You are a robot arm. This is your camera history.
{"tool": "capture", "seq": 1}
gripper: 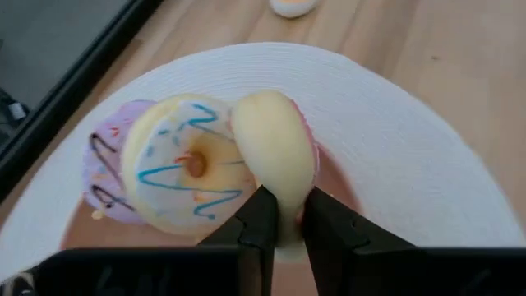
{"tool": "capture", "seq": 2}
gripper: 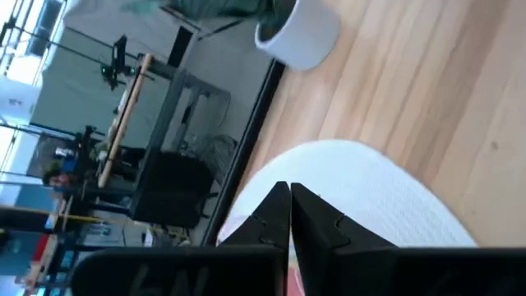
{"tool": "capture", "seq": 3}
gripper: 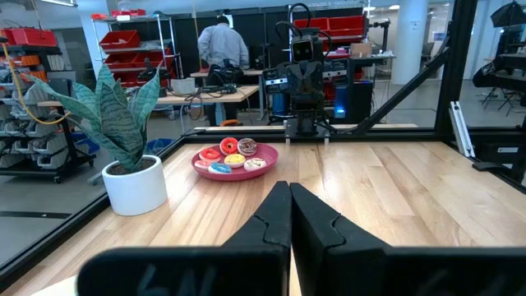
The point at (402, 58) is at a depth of 3.923 metres.
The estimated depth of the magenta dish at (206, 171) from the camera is 0.540 metres.
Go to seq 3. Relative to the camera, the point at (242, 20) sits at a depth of 3.639 metres.
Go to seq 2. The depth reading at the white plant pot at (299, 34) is 0.326 metres.
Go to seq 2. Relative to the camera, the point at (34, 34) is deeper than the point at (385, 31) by 2.927 metres.
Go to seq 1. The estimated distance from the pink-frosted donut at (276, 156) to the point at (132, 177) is 0.076 metres.
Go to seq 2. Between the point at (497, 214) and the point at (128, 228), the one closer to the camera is the point at (497, 214).
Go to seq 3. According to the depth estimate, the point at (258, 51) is 3.612 metres from the camera.
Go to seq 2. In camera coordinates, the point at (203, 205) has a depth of 2.066 metres.
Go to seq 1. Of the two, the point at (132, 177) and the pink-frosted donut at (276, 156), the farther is the point at (132, 177).
